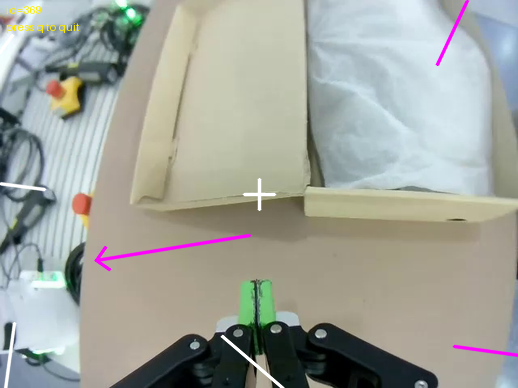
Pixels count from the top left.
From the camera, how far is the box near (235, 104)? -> 0.29 metres.
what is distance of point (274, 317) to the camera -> 0.11 metres.
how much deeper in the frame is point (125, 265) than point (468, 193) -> 0.13 metres.
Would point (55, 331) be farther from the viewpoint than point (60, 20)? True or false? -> False.
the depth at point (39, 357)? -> 0.44 metres.
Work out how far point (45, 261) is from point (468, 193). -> 0.74 metres.
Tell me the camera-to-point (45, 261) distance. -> 0.52 metres.
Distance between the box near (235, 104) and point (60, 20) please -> 0.96 metres.
